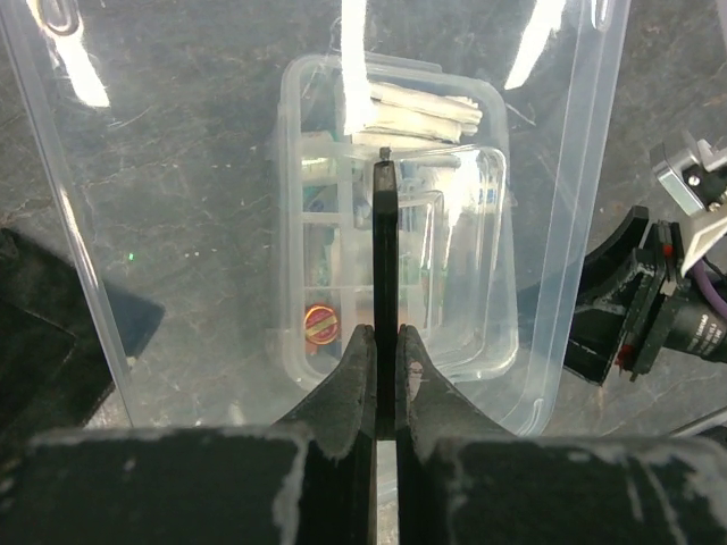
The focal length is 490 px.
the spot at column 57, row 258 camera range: 36.3 cm.
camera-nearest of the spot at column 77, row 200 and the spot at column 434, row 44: The spot at column 77, row 200.
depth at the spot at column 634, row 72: 56.6 cm.
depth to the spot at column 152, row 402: 38.1 cm.
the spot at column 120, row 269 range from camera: 38.3 cm.
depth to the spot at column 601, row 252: 34.1 cm.
